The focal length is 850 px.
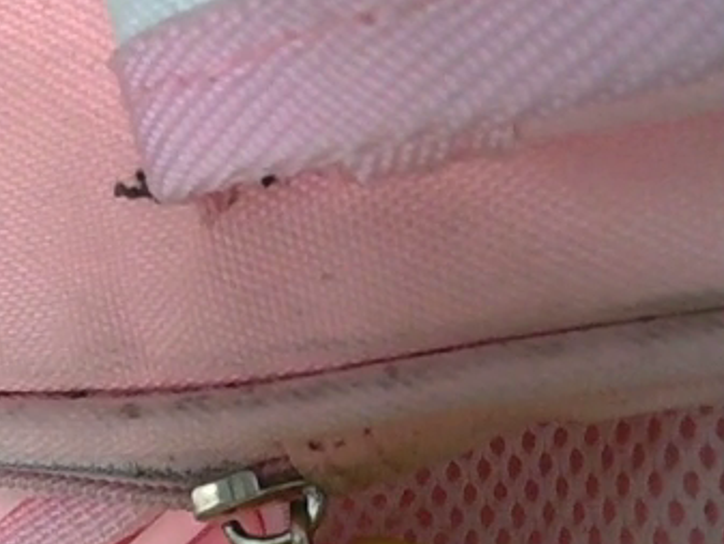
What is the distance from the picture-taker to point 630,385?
8.2 cm

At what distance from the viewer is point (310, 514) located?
8.8 cm

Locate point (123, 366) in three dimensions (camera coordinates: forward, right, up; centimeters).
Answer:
(8.7, -2.5, -1.0)

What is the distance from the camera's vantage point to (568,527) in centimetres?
10.1

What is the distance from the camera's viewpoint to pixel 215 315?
8.4 centimetres

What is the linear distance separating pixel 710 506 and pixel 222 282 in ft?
0.211

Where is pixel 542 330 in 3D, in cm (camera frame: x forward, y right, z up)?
(8.3, 1.7, -0.6)

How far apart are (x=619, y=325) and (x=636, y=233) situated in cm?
1.0

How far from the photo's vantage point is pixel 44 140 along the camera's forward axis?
8.3 centimetres

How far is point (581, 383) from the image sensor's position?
0.082 meters

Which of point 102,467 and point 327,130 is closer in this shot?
point 327,130

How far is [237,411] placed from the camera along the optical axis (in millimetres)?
85

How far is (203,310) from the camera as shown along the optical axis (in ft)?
0.275

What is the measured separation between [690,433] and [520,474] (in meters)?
0.021

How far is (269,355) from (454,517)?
0.107ft

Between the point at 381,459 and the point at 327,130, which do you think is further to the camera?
the point at 381,459

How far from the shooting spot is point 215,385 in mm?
87

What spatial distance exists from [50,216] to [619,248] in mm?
55

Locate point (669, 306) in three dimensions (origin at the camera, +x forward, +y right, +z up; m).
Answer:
(0.081, 0.029, -0.003)

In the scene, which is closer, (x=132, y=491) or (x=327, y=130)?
(x=327, y=130)
